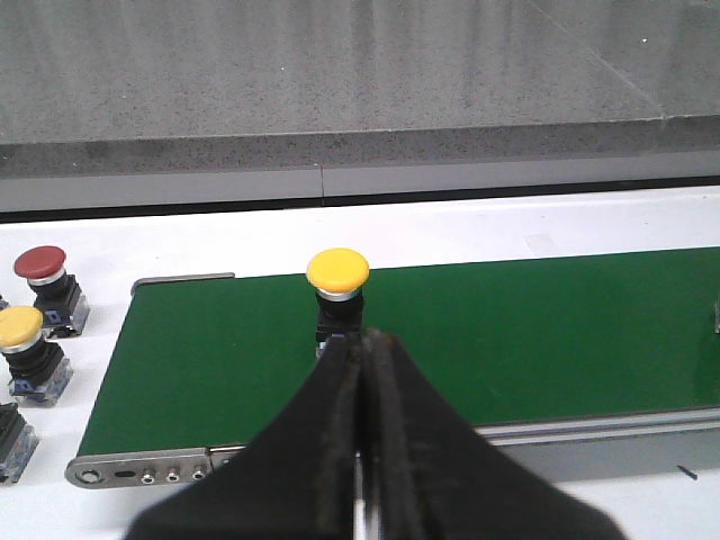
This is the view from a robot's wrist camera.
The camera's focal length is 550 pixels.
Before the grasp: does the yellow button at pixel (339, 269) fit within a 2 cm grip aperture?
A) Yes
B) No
B
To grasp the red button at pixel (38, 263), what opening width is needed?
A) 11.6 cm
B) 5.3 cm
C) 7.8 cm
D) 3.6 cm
D
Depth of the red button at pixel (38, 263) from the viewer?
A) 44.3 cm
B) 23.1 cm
A
